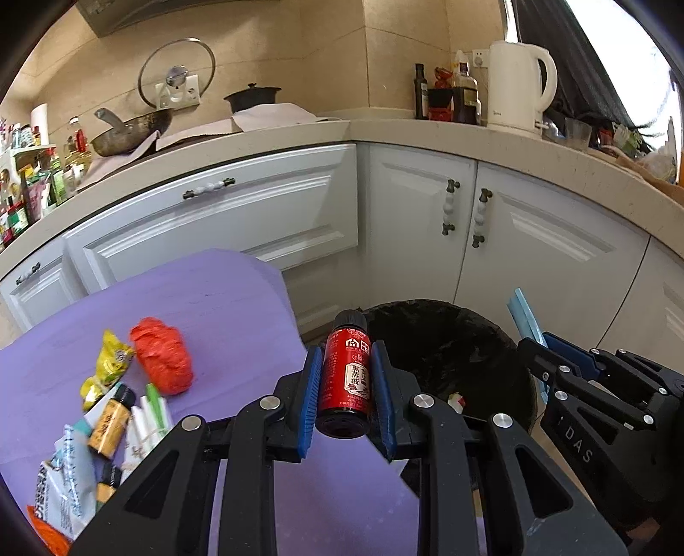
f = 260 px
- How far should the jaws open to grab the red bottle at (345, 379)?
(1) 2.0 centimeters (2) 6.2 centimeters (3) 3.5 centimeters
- (1)
